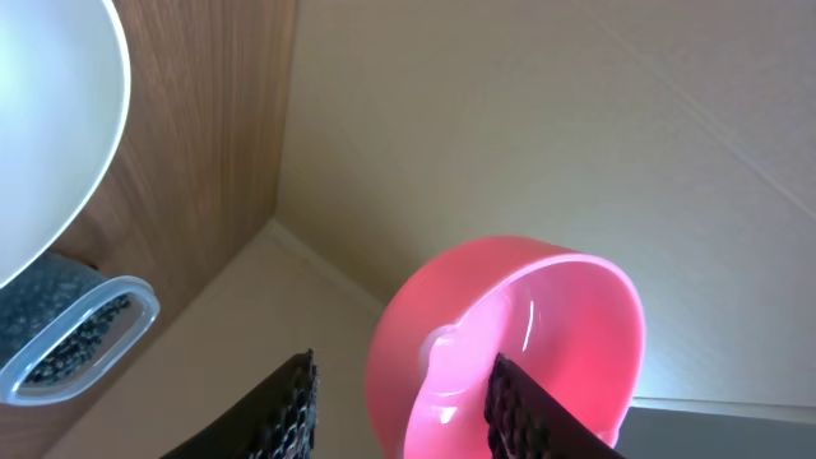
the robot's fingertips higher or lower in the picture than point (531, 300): lower
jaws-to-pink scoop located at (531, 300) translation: 4cm to the right, 0cm up and 3cm forward
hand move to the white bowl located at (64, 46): 12cm to the left, 7cm up and 8cm forward
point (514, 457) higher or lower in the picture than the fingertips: lower
